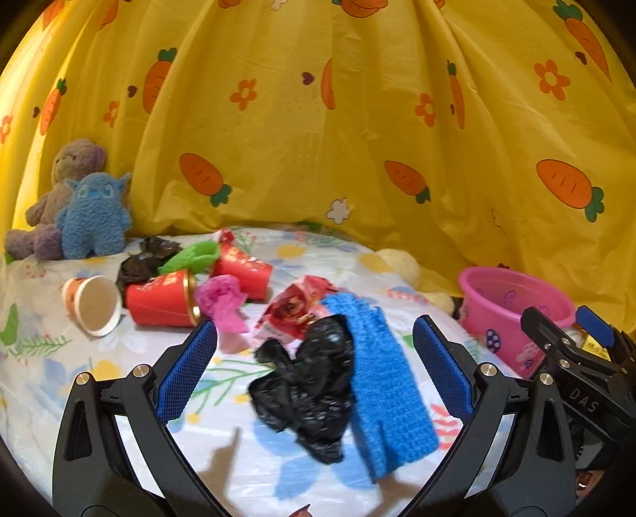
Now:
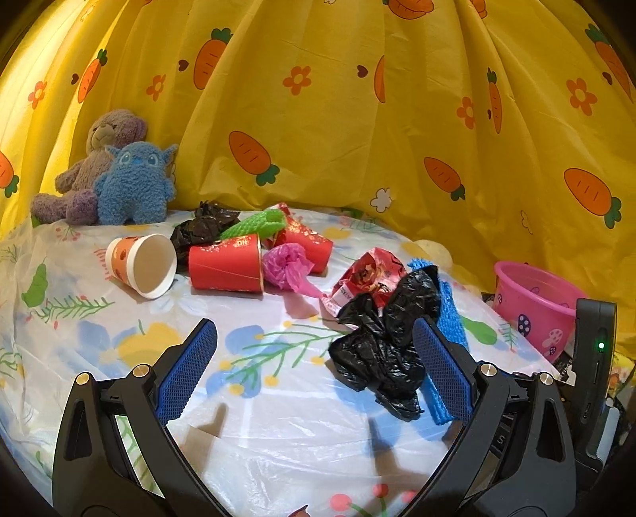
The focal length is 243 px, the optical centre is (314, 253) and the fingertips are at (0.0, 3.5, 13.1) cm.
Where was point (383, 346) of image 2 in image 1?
[296, 392]
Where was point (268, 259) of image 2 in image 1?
[199, 294]
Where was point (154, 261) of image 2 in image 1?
[98, 302]
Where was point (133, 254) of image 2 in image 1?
[78, 297]
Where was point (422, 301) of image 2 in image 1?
[326, 355]
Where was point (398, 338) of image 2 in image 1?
[309, 388]
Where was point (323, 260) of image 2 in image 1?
[262, 287]
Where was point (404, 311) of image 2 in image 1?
[310, 362]
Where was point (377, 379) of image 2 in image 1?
[295, 423]
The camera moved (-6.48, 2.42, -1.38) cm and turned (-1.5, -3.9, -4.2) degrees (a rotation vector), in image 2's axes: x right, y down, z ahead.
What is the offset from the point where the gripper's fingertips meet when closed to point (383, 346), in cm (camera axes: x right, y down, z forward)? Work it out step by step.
Same point in image 1: (296, 392)
Lens distortion: too large to triangulate
Depth by eye: about 17.2 cm
Right of the camera: about 5.3 cm
Down from the camera: about 7.1 cm
Offset = (right, down, depth) - fingertips = (5.3, 7.1, 17.2) - (0.0, 3.5, 13.1) = (5.3, 3.6, 4.1) cm
Is that point where the fingertips would close? no
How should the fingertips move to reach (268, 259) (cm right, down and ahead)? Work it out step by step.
Same point in image 1: (199, 294)
Lens distortion: too large to triangulate
Depth by eye: about 28.4 cm
Right of the camera = (x - centre x) * depth / focal length = (268 - 314) * 28.4 / 243 = -5.4 cm
Down from the camera = (y - centre y) * depth / focal length = (259 - 253) * 28.4 / 243 = 0.7 cm
Offset = (right, down, depth) - fingertips = (-5.4, 0.7, 28.4) - (0.0, 3.5, 13.1) = (-5.4, -2.8, 15.3) cm
Is that point where the fingertips would close? no
